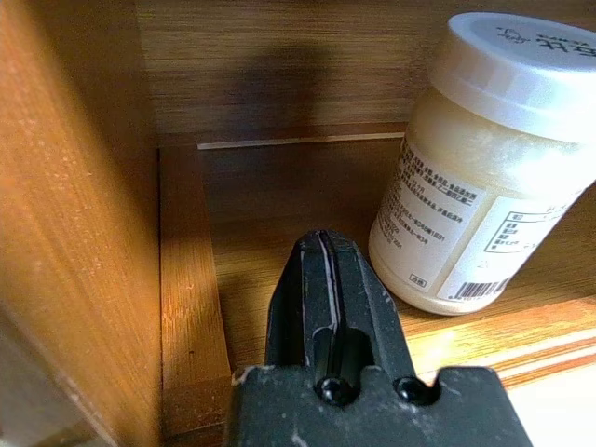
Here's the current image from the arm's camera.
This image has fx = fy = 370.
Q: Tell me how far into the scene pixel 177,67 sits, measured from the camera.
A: It's roughly 0.205 m from the lens.
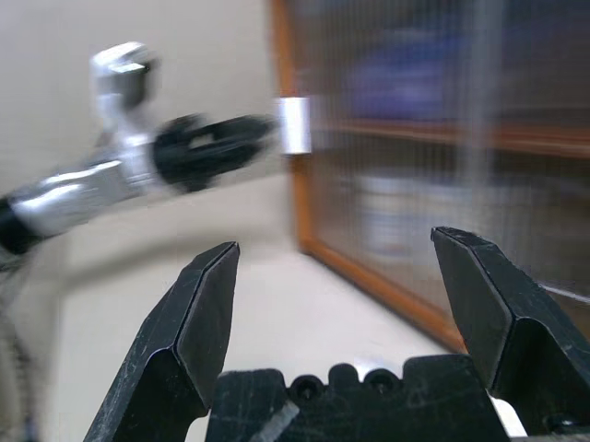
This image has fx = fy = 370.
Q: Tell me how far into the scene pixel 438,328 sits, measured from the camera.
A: It's roughly 0.269 m from the lens.
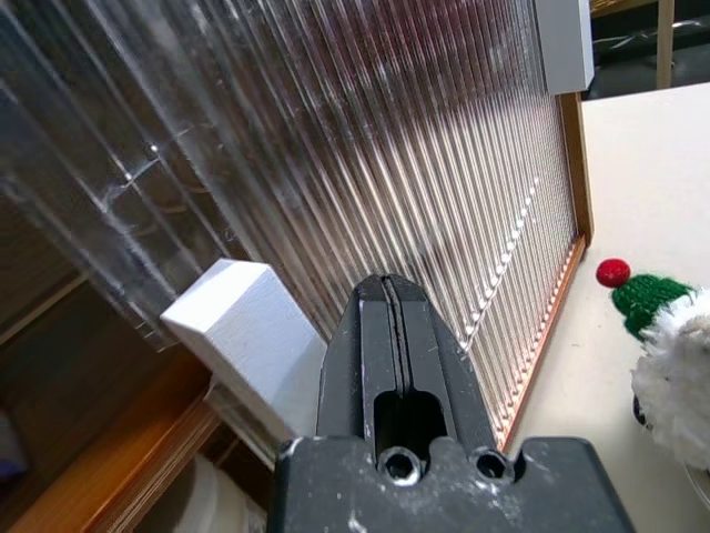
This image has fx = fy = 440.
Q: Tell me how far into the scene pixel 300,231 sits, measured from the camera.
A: It's roughly 0.106 m from the lens.
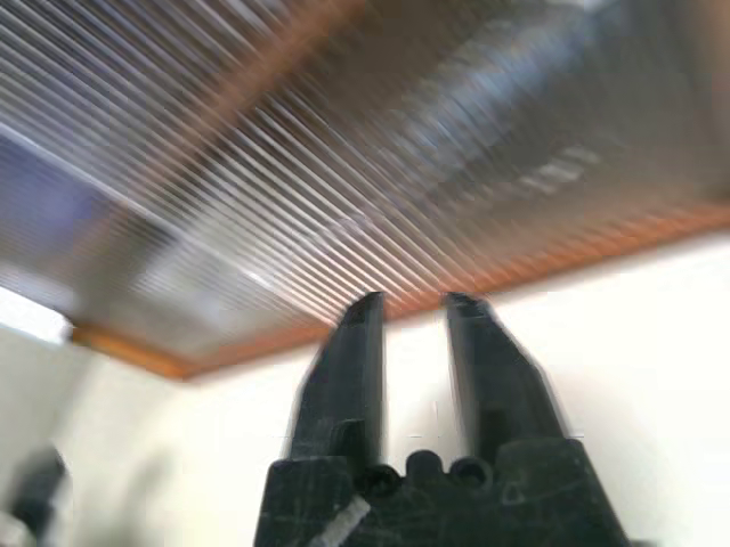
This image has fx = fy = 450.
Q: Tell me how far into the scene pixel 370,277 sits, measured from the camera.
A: It's roughly 0.264 m from the lens.
